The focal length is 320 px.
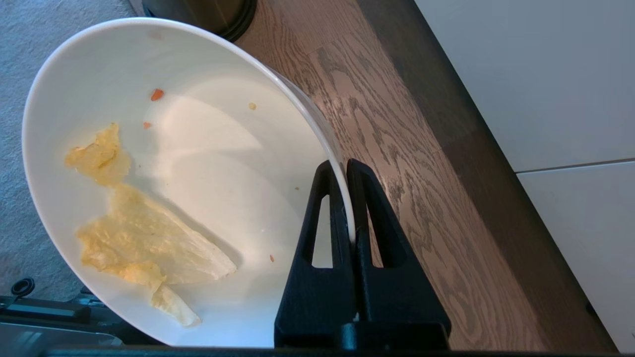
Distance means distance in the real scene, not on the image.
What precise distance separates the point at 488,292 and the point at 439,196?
22.8 centimetres

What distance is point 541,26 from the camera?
0.38 m

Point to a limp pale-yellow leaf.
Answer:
(144,233)

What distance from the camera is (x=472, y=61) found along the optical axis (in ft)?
1.69

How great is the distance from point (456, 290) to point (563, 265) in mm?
236

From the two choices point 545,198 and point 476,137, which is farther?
point 476,137

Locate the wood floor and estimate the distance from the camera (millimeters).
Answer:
(426,198), 660 millimeters

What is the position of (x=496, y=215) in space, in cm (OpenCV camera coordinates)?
(37.1, 7.4, 66.9)

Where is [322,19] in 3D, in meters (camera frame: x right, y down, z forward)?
(0.008, -0.343, 0.679)

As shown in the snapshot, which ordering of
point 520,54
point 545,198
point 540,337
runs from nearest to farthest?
1. point 520,54
2. point 545,198
3. point 540,337

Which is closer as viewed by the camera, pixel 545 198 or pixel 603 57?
pixel 603 57

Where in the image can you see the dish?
[188,163]

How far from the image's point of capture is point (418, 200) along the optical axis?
25.94 inches

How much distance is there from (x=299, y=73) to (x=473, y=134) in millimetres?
385

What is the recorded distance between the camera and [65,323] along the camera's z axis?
1.309 ft

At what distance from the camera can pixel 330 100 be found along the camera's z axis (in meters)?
0.67

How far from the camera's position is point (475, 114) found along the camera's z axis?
2.215ft

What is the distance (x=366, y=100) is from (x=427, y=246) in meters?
0.33

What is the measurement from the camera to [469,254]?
66.4cm

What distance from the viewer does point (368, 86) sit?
671 millimetres
